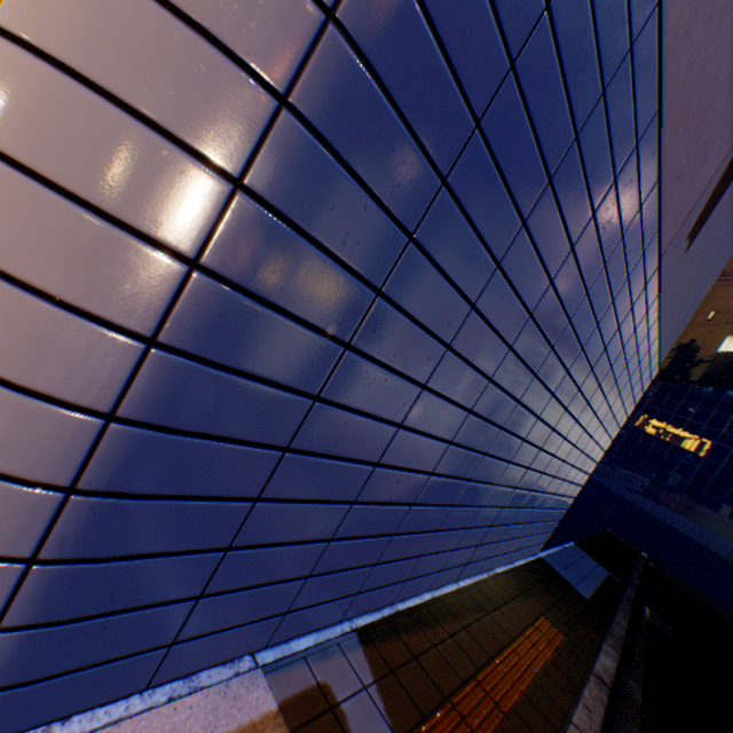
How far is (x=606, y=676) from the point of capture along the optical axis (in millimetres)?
4477

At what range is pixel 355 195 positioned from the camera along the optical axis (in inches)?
53.3

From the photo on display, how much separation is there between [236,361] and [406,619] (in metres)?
3.25

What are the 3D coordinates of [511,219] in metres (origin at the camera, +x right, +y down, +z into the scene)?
(0.80, -0.82, 2.03)

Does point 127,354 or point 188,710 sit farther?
point 188,710

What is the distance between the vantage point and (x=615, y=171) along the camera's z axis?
101 inches

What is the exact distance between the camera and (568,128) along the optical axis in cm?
201

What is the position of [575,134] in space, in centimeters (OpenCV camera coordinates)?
(118, -131, 207)

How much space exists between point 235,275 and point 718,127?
497 cm

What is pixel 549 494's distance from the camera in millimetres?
5832

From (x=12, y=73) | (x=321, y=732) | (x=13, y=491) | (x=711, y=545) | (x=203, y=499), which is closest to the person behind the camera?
(x=12, y=73)

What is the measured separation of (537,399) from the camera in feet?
11.7

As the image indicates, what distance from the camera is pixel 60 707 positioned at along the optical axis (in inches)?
59.2

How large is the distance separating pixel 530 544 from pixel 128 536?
280 inches

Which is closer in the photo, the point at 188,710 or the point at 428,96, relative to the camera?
the point at 428,96

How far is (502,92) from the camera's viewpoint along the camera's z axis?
5.22ft

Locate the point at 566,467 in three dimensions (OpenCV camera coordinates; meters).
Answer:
(3.16, 1.60, 5.80)

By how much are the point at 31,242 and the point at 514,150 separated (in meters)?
1.97

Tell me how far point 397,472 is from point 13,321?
80.1 inches

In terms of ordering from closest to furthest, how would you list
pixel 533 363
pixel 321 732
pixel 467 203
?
pixel 467 203 < pixel 321 732 < pixel 533 363

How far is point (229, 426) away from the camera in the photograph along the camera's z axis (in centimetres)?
144

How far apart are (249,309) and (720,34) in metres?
4.09

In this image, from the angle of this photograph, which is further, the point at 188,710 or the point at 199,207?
the point at 188,710
